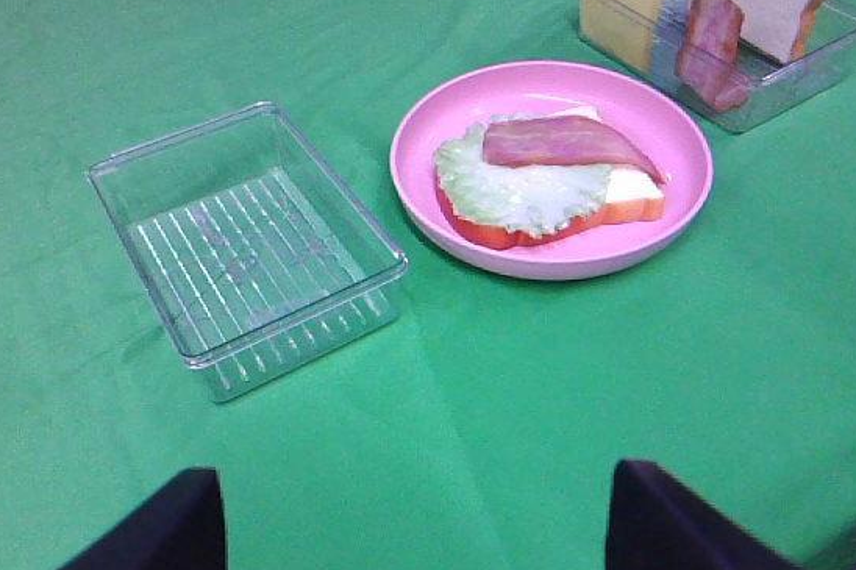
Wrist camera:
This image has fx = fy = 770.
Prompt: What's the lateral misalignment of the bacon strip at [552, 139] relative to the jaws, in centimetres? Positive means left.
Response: -10.0

